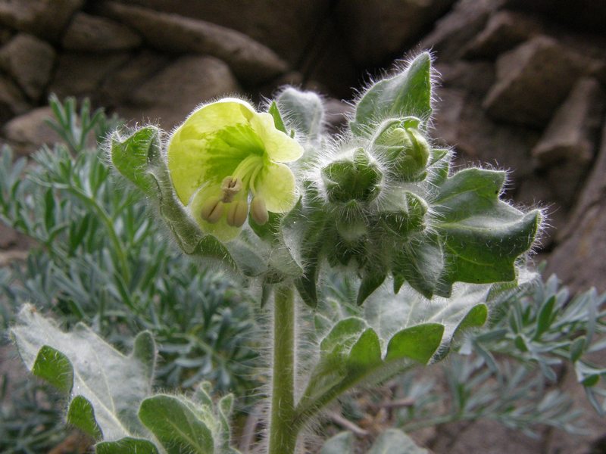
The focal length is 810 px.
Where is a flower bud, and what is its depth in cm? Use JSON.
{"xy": [352, 178], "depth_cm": 15.8}
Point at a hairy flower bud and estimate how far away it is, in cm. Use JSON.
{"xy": [404, 147], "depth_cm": 16.0}
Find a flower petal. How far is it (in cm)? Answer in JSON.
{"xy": [215, 117], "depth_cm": 16.5}
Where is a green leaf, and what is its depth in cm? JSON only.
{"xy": [89, 371], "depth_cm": 19.2}
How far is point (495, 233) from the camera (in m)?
0.170
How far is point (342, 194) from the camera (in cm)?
15.8
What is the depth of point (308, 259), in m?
0.164
